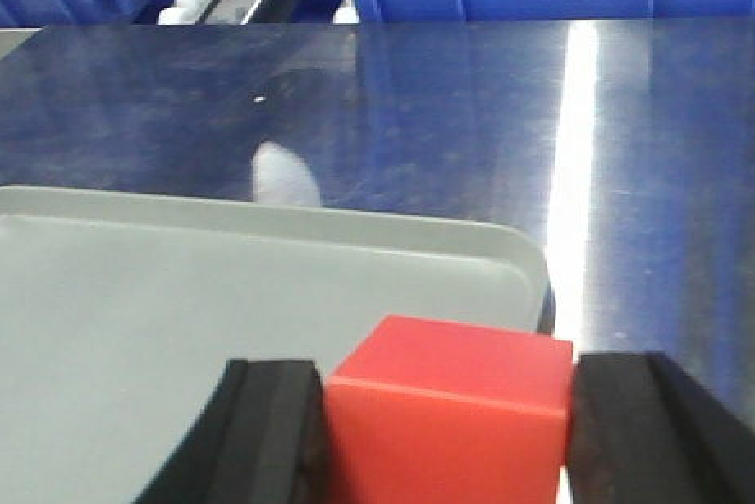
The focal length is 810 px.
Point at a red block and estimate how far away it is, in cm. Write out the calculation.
Location: (440, 490)
Endpoints: (332, 459), (559, 479)
Size in the image = √((559 − 332)² + (479 − 459)²) = 228 px
True size ≈ 3.0 cm
Depth = focal length × true size ÷ size in the image = 810 × 3.0 ÷ 228 = 10.7 cm
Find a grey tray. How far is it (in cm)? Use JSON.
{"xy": [168, 316], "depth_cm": 39.5}
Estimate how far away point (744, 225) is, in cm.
38.7
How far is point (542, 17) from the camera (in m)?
0.594
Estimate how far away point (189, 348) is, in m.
0.377
